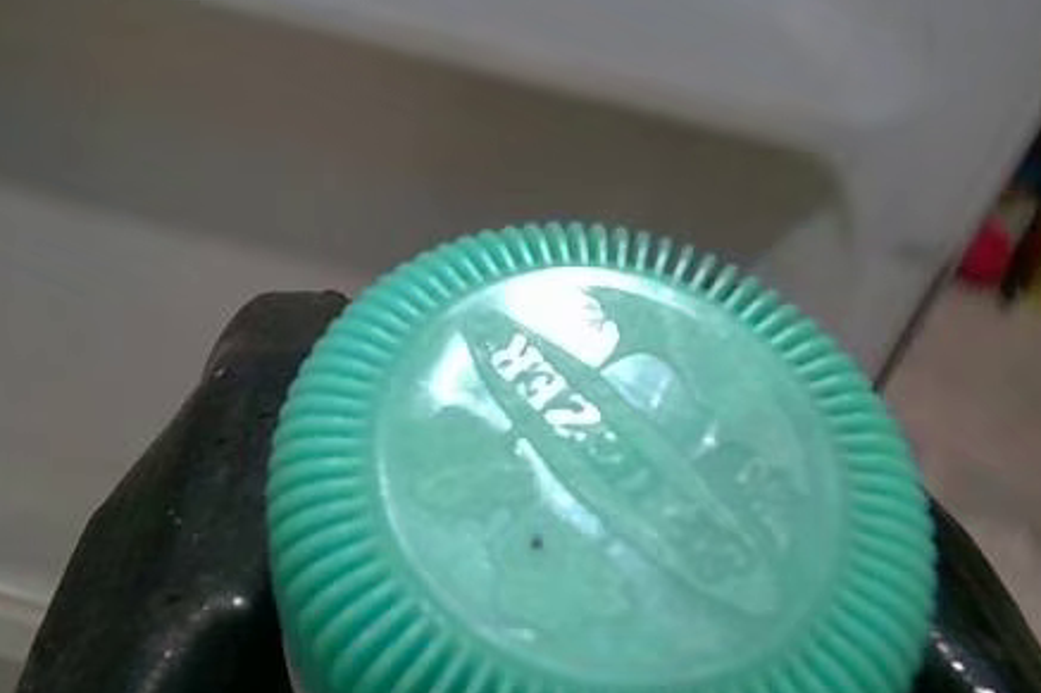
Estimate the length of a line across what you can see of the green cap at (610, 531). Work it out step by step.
True size ≈ 4.1 cm
Edge pixels: (270, 531), (930, 531)
Size in the image = 930 − 270 = 660 px
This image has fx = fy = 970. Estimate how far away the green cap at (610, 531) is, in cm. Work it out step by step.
Depth = focal length × true size ÷ size in the image = 970 × 4.1 ÷ 660 = 6.0 cm
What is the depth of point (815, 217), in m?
0.201
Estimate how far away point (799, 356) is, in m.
0.064
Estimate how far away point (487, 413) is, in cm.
6.0
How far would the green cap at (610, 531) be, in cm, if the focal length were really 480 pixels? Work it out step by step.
Depth = focal length × true size ÷ size in the image = 480 × 4.1 ÷ 660 = 3.0 cm
